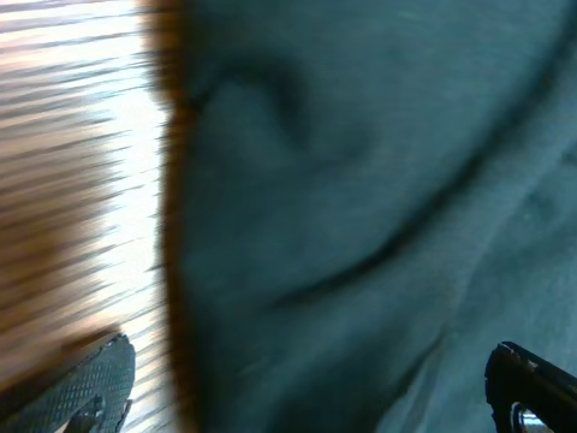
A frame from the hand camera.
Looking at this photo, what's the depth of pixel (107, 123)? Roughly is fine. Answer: approximately 98 mm
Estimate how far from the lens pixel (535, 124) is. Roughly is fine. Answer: approximately 170 mm
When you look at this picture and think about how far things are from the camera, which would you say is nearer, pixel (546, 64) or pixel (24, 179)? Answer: pixel (24, 179)
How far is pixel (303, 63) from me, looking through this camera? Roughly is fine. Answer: approximately 113 mm
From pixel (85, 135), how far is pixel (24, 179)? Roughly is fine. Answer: approximately 16 mm
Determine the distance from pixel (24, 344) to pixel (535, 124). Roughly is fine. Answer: approximately 203 mm
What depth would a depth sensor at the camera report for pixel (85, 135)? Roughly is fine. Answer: approximately 96 mm
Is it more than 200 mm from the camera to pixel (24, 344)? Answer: no
